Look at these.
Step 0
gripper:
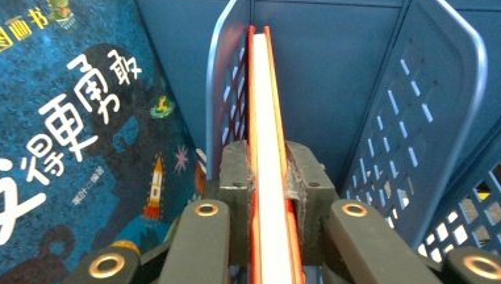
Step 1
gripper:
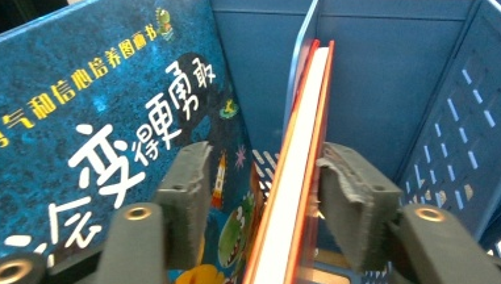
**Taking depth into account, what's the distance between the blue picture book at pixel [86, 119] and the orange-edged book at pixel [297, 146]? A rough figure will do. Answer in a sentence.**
Measured point to point, the blue picture book at pixel [86, 119] and the orange-edged book at pixel [297, 146] are 0.08 m apart.

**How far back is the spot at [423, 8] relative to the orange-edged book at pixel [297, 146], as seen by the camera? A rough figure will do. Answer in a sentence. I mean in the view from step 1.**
The spot at [423, 8] sits deeper in the scene than the orange-edged book at pixel [297, 146], by 0.07 m.

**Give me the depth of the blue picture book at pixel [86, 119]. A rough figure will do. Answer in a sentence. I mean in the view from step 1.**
The camera sees the blue picture book at pixel [86, 119] at a depth of 0.11 m.

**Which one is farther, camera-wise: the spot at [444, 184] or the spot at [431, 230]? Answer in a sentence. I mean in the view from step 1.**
When the spot at [444, 184] and the spot at [431, 230] are compared by camera distance, the farther is the spot at [444, 184].

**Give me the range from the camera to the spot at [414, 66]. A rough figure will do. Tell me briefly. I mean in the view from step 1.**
The depth of the spot at [414, 66] is 0.18 m.

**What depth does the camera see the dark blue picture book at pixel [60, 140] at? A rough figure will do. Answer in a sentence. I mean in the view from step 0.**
Relative to the camera, the dark blue picture book at pixel [60, 140] sits at a depth of 0.12 m.

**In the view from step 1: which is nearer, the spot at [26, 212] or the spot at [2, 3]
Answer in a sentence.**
Of the two, the spot at [26, 212] and the spot at [2, 3], the one nearest the camera is the spot at [26, 212].

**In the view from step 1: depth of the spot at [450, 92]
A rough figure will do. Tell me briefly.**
The spot at [450, 92] is at a depth of 0.17 m.

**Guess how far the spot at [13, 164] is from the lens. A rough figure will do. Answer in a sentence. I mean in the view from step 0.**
Measured from the camera, the spot at [13, 164] is 0.10 m away.

